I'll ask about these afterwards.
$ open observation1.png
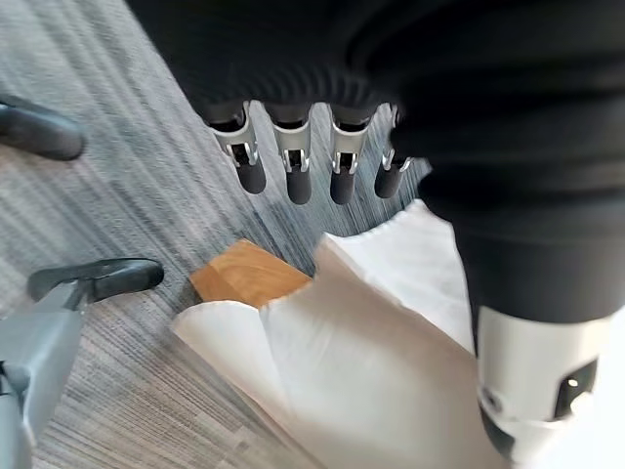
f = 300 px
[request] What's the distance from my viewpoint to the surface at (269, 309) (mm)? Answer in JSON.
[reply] {"estimate_mm": 365}
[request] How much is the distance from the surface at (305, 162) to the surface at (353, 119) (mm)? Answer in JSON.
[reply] {"estimate_mm": 44}
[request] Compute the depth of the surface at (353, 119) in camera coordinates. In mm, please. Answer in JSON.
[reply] {"estimate_mm": 128}
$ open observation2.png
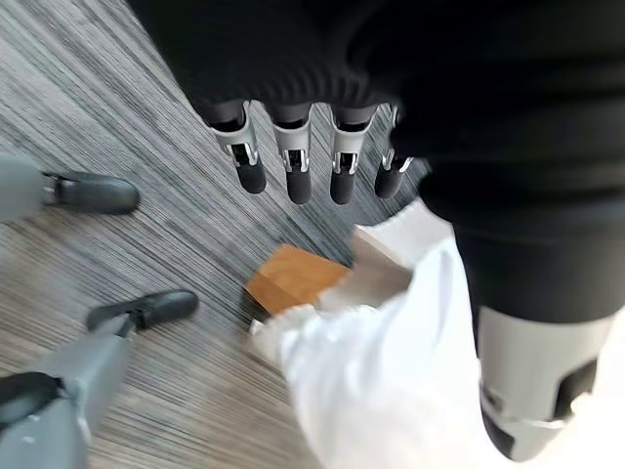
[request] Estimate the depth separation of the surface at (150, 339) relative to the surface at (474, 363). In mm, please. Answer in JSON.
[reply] {"estimate_mm": 408}
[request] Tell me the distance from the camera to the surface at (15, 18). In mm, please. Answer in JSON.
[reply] {"estimate_mm": 436}
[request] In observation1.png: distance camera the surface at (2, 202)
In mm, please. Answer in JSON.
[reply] {"estimate_mm": 436}
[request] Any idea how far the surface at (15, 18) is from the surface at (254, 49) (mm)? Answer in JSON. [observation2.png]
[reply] {"estimate_mm": 650}
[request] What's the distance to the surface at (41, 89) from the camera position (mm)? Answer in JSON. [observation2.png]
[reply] {"estimate_mm": 468}
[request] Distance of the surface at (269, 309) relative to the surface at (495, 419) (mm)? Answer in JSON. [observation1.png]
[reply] {"estimate_mm": 308}
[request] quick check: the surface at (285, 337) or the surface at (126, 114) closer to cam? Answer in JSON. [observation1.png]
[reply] {"estimate": "surface at (285, 337)"}
